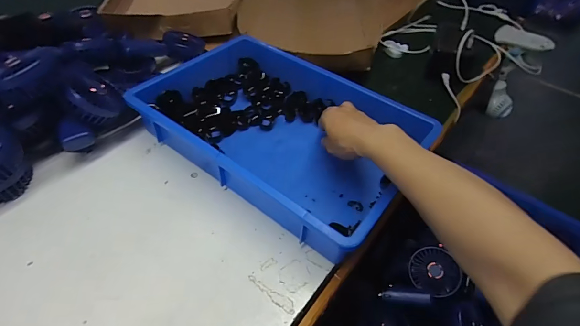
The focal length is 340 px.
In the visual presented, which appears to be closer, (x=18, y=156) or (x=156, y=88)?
(x=18, y=156)

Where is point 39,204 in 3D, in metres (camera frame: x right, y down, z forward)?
(-0.359, 0.059, 0.488)

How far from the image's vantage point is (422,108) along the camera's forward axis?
2.410 feet

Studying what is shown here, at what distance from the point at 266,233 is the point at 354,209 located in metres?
0.136

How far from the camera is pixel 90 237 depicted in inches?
17.88

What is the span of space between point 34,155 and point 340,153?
0.476 m

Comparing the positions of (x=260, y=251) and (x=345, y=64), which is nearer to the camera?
(x=260, y=251)

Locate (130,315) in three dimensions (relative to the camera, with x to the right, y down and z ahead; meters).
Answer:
(-0.184, 0.175, 0.391)

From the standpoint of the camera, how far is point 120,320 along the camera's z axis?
38.6cm

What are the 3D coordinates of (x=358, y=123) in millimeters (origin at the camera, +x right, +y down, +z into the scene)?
(91, -54, 456)

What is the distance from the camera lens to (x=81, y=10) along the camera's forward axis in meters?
0.821

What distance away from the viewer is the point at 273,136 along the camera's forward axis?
608 mm

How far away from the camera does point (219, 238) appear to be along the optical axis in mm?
464

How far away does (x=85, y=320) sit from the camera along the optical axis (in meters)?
0.383

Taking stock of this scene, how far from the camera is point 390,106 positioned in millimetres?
579

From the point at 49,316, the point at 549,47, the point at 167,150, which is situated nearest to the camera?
the point at 49,316

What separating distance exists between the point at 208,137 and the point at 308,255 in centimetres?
26.7

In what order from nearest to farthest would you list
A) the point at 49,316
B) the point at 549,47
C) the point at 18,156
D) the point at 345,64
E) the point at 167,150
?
1. the point at 49,316
2. the point at 18,156
3. the point at 167,150
4. the point at 345,64
5. the point at 549,47

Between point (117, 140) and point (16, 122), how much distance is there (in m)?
0.140

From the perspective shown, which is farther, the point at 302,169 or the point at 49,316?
the point at 302,169

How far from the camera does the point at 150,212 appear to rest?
48.6 centimetres

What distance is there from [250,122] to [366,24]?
45.0 centimetres

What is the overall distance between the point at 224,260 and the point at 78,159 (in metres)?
0.306
